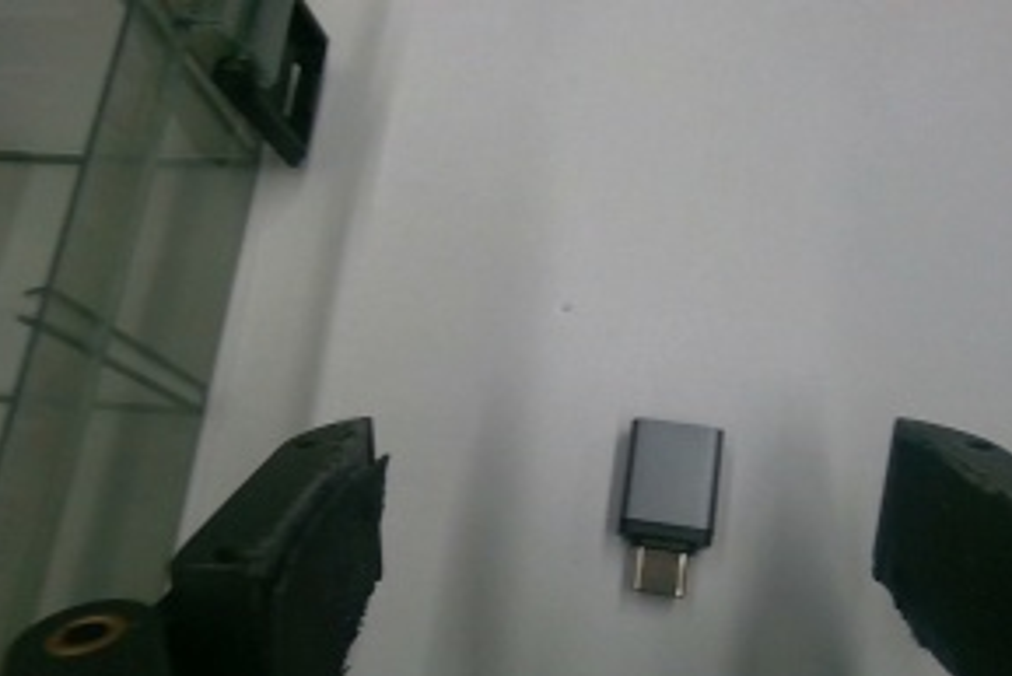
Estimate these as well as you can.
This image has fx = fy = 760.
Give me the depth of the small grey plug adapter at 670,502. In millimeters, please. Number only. 116
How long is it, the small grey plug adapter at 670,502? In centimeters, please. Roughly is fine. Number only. 3
